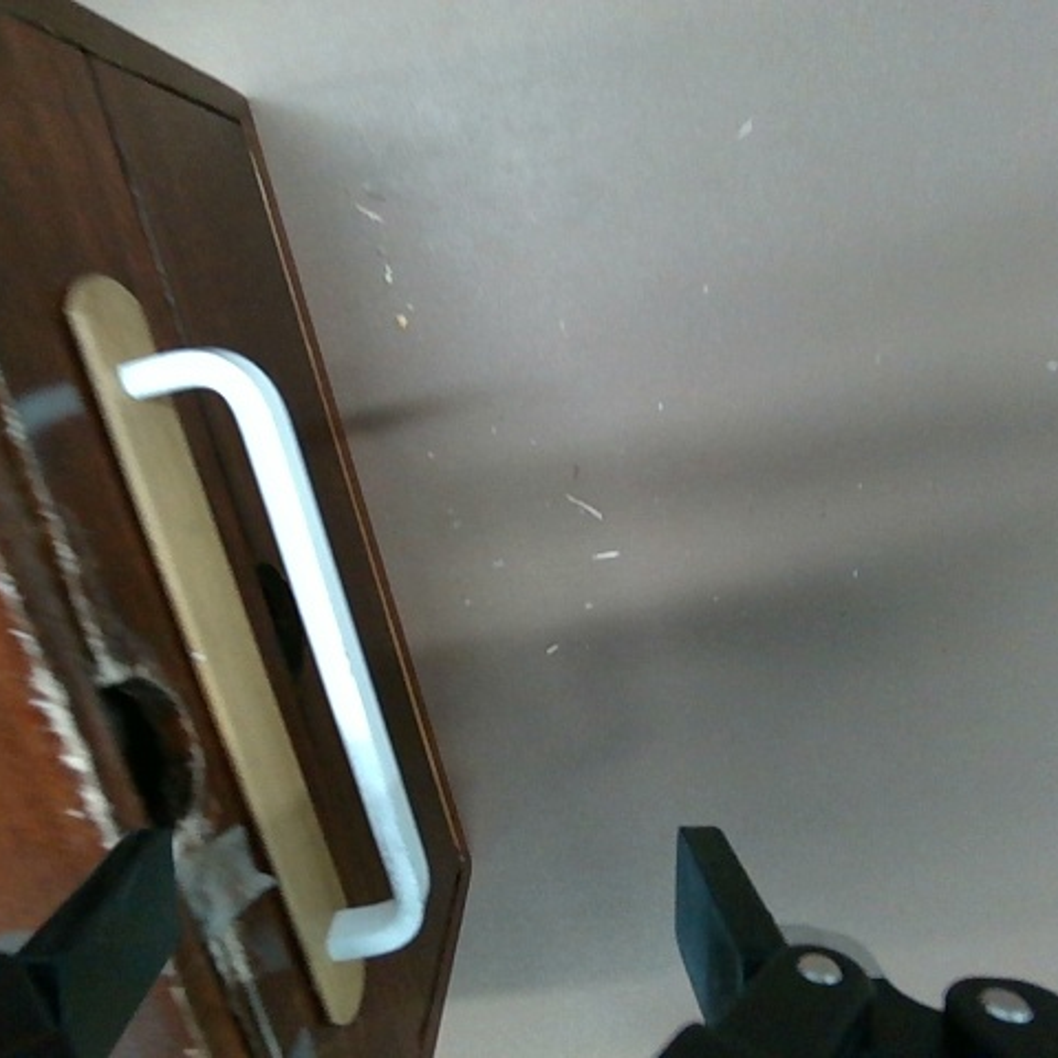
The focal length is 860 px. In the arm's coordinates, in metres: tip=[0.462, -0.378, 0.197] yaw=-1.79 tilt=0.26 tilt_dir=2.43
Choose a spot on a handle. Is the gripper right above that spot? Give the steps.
Handle: pixel (369, 931)
Going straight down, the gripper lands at: (515, 535)
Error right in the image ≈ -0.025 m
Error up in the image ≈ -0.055 m
Image right, in the arm's axes = (cos(yaw), sin(yaw)) = (cos(-1.79), sin(-1.79)) = (-0.217, -0.976)
Image up, in the arm's axes = (-sin(yaw), cos(yaw)) = (0.976, -0.217)
Move = error right × image right + error up × image up = -0.025 × (-0.217, -0.976) + (-0.055) × (0.976, -0.217) = (-0.048, 0.036) m
Target = tip + move = (0.462, -0.378) + (-0.048, 0.036) = (0.414, -0.342) m
Distance to move = √((-0.048)² + 0.036²) = 0.060 m
Lined up (within 0.02 m)? 0.060 ≥ 0.02, so no
